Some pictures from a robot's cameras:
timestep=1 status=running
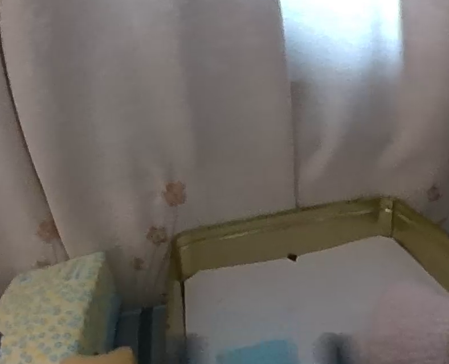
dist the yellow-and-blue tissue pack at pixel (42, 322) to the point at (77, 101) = 146 mm
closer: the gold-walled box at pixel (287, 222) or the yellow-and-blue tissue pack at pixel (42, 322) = The yellow-and-blue tissue pack
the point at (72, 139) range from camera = 233 mm
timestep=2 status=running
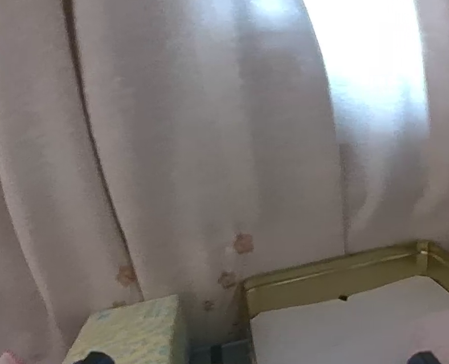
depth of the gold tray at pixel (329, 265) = 309 mm
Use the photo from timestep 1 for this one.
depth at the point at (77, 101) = 224 mm
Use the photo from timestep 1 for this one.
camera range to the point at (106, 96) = 226 mm
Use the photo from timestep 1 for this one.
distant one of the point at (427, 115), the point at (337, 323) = The point at (427, 115)
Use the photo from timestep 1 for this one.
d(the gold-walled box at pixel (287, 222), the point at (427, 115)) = 148 mm
